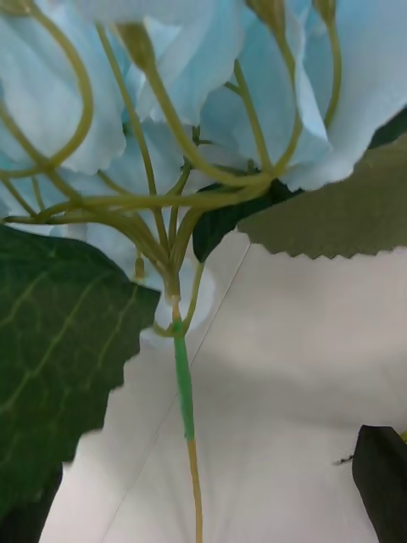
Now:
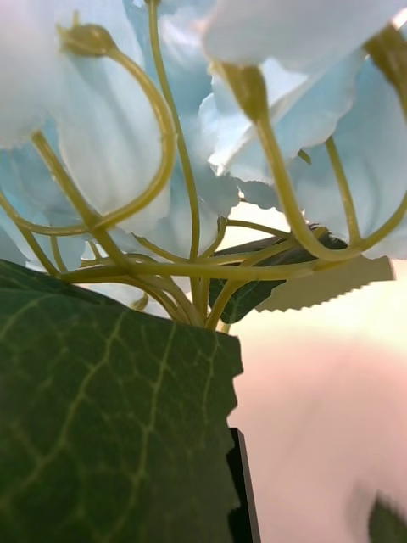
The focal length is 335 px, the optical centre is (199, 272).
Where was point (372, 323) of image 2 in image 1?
out of view
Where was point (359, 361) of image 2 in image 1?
out of view
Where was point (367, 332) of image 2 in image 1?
out of view
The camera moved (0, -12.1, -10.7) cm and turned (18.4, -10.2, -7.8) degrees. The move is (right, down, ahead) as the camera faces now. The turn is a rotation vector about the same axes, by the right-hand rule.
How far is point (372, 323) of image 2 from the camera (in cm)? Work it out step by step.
In image 1: out of view, so can't triangulate
Estimated depth: about 21.6 cm
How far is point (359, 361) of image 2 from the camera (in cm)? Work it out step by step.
In image 1: out of view, so can't triangulate
Estimated depth: about 21.5 cm
